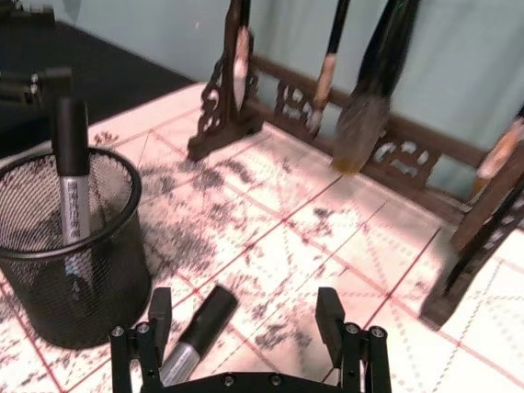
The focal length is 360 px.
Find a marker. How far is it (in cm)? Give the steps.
Pixel: (198, 331)
Endpoints: (185, 330), (211, 347)
Span in pixels = √((211 − 185)² + (347 − 330)²) = 31 px
Actual span ≈ 2.0 cm
Depth = focal length × actual span / span in pixels = 360 × 2.0 / 31 = 23.2 cm
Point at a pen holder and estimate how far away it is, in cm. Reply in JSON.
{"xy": [53, 268], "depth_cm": 17.7}
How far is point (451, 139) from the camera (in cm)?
23.5
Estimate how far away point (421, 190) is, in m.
0.264
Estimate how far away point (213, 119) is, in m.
0.376
